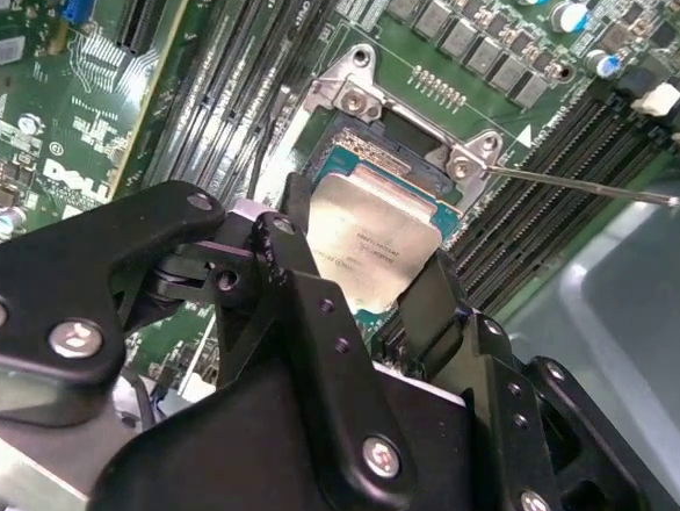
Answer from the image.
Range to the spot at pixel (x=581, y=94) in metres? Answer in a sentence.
As far as I can tell, the spot at pixel (x=581, y=94) is 0.162 m from the camera.

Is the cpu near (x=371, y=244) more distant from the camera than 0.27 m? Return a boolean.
false

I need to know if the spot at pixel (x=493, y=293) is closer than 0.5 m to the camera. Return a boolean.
true

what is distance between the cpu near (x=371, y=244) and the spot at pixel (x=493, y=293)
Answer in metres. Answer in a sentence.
The direct distance between the cpu near (x=371, y=244) and the spot at pixel (x=493, y=293) works out to 0.087 m.

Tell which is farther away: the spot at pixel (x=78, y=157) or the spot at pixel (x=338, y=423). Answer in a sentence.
Measured from the camera, the farther of the spot at pixel (x=78, y=157) and the spot at pixel (x=338, y=423) is the spot at pixel (x=78, y=157).

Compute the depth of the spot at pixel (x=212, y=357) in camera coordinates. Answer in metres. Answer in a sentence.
The depth at the spot at pixel (x=212, y=357) is 0.224 m.

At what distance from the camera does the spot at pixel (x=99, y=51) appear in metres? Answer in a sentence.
The camera is separated from the spot at pixel (x=99, y=51) by 0.156 m.

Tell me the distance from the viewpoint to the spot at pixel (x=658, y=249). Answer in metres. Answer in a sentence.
Seen from the camera, the spot at pixel (x=658, y=249) lies at a depth of 0.168 m.

